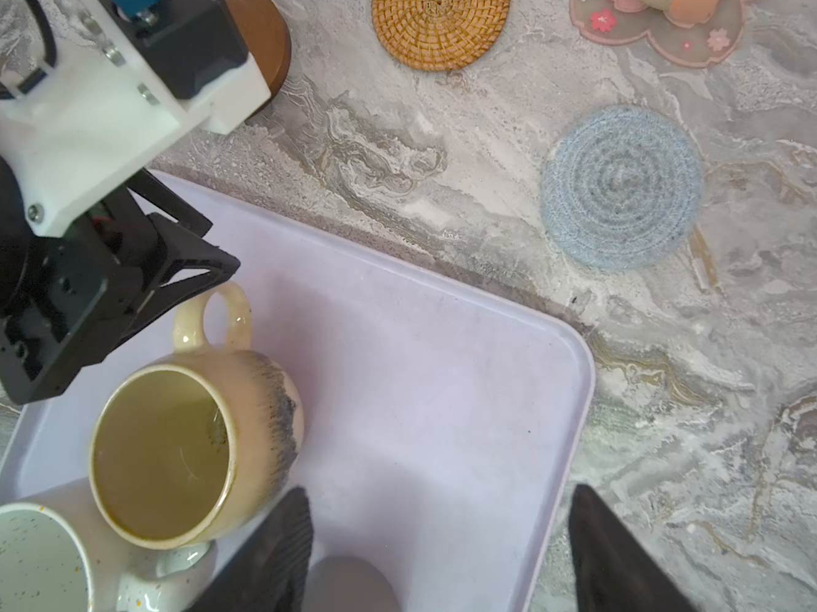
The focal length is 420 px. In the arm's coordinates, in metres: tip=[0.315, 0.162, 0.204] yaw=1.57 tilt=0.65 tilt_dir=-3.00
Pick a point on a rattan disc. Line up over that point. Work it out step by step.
Rattan disc: at (440, 1)
Spot straight below the gripper: (466, 409)
Offset right in the image ~ -0.017 m
Offset up in the image ~ 0.283 m
Image right, in the arm's axes = (cos(yaw), sin(yaw)) = (cos(1.57), sin(1.57)) = (0.001, 1.000)
Image up, in the arm's axes = (-sin(yaw), cos(yaw)) = (-1.000, 0.001)
Move = offset right * image right + offset up * image up = -0.017 * (0.001, 1.000) + 0.283 * (-1.000, 0.001) = (-0.283, -0.017) m
New position = tip + move = (0.315, 0.162) + (-0.283, -0.017) = (0.032, 0.145) m
Length of the move = sqrt((-0.283)**2 + (-0.017)**2) = 0.284 m
Lined up already (within 0.02 m)? 0.284 >= 0.02, so no
